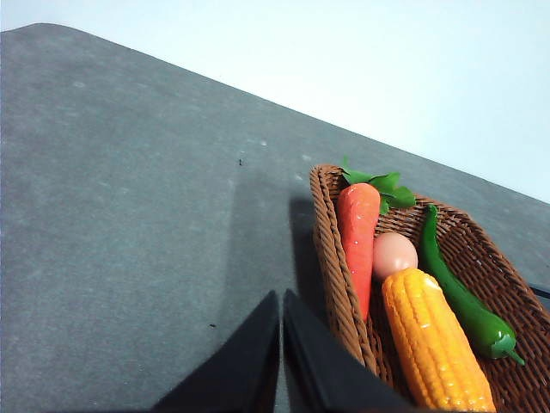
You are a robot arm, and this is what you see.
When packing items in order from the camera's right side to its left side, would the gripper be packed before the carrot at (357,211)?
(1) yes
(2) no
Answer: 2
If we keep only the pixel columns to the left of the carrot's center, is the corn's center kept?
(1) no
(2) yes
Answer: 1
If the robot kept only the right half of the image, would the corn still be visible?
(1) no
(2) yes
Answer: 2
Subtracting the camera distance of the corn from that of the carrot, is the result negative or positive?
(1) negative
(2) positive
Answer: 2
